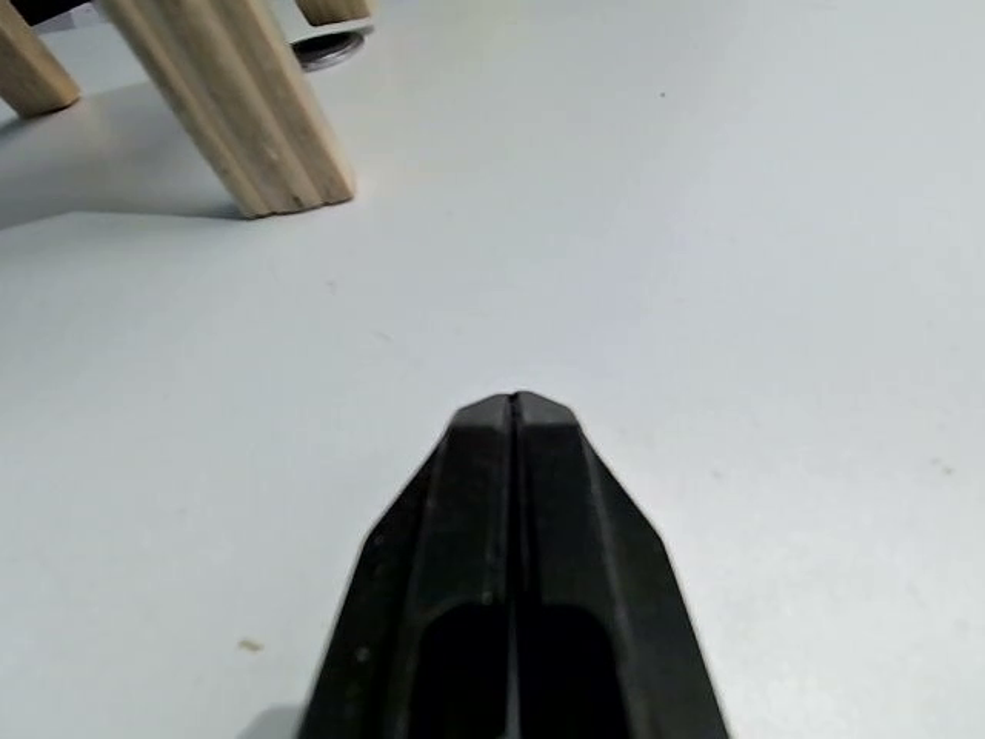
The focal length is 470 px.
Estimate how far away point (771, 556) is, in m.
0.077
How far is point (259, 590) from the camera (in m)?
0.084
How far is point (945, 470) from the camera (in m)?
0.082
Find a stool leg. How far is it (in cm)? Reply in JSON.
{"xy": [245, 110], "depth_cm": 14.2}
